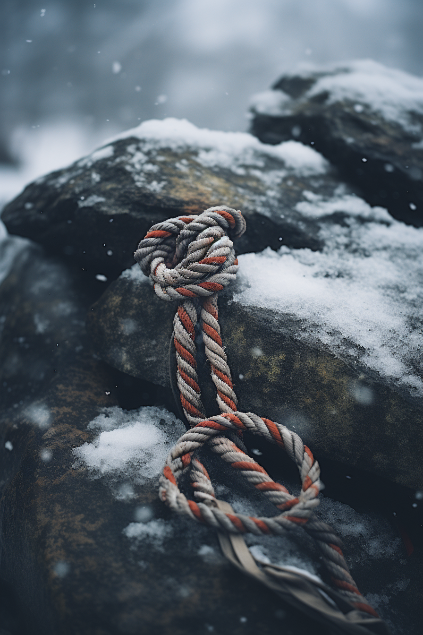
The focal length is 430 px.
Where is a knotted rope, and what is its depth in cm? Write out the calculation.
Location: (198, 286)
Edge pixels: (166, 222), (356, 631)
Apparent size = √((356 − 166)² + (631 − 222)²) = 451 px
Real size ≈ 38.0 cm
Depth = focal length × real size ÷ apparent size = 430 × 38.0 ÷ 451 = 36.2 cm
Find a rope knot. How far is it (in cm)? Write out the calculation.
Location: (192, 253)
Edge pixels: (150, 277), (244, 223)
Apparent size = √((244 − 150)² + (277 − 223)²) = 108 px
Real size ≈ 9.6 cm
Depth = focal length × real size ÷ apparent size = 430 × 9.6 ÷ 108 = 38.2 cm
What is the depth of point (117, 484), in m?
0.35
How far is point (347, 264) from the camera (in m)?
0.48
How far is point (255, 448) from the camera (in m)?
0.39
